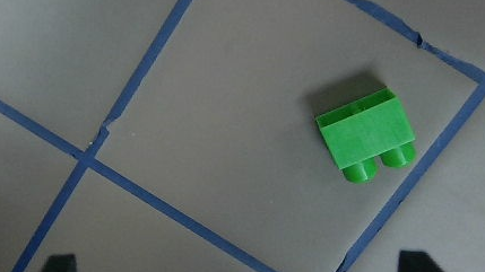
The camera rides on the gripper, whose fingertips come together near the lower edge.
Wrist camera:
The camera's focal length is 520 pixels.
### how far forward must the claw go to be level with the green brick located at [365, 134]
Around 23.8 cm forward.

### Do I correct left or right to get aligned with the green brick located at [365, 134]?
I'd say right.

